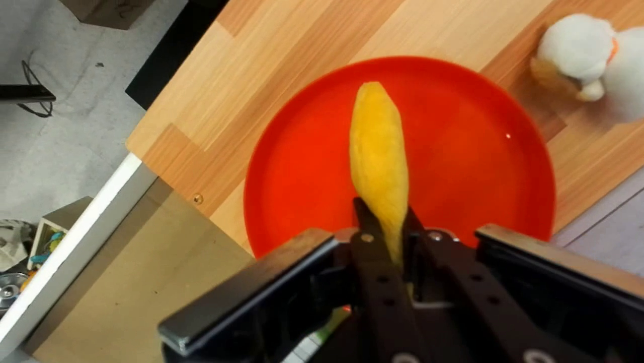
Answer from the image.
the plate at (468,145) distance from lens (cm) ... 22.2
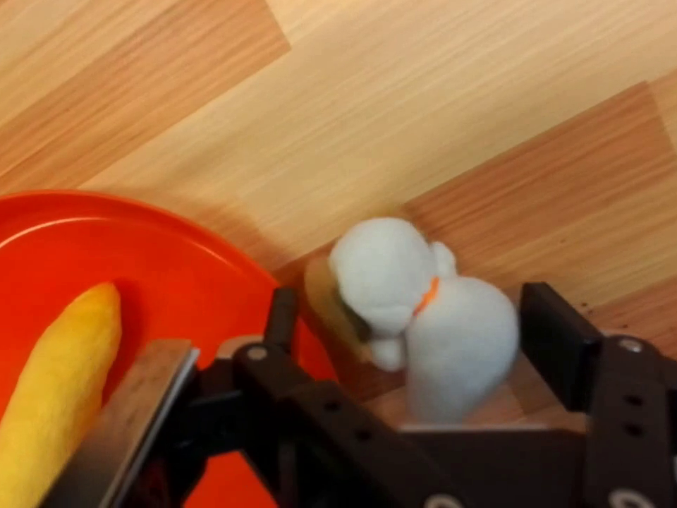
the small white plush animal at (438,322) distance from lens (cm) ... 14.4
